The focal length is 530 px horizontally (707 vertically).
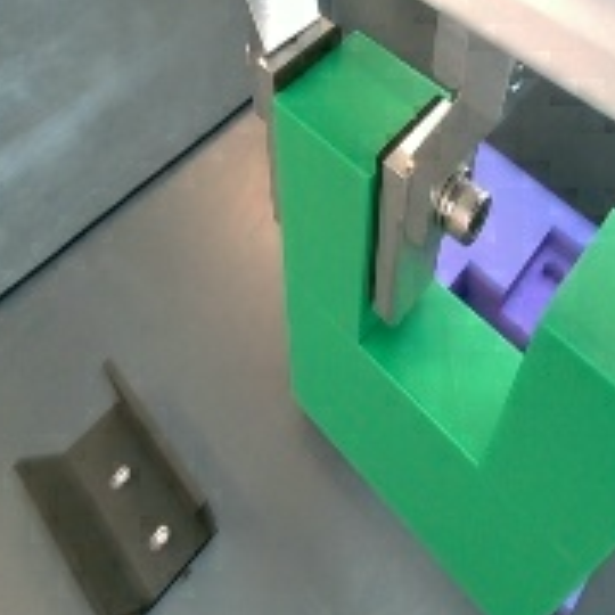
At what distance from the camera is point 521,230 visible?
0.450 metres

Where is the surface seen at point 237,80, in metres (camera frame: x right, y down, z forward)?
(-0.077, -0.189, 0.605)

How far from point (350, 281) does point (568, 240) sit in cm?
38.0

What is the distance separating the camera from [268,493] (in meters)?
0.405

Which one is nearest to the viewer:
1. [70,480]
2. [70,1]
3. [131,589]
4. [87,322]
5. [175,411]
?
[131,589]

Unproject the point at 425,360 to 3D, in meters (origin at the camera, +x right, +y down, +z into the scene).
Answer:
(0.032, 0.011, 0.145)

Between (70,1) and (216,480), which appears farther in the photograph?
(70,1)

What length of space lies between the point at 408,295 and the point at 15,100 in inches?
19.36

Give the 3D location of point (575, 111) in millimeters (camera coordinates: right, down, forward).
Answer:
(302, -166, 598)

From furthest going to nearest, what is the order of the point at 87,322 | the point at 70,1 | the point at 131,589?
the point at 70,1
the point at 87,322
the point at 131,589

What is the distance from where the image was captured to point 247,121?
0.601 metres

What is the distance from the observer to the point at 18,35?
0.504 meters

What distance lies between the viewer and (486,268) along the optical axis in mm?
433

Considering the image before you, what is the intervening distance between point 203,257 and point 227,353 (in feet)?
0.284

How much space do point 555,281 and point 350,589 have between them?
0.263 metres

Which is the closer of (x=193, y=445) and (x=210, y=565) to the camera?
(x=210, y=565)

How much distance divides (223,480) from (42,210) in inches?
10.59

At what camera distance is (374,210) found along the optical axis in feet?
0.389

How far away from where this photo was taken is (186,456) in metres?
0.422

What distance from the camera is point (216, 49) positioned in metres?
0.594

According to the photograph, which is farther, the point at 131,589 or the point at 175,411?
the point at 175,411

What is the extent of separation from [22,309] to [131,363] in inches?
4.62

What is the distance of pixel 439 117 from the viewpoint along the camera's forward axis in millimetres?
111
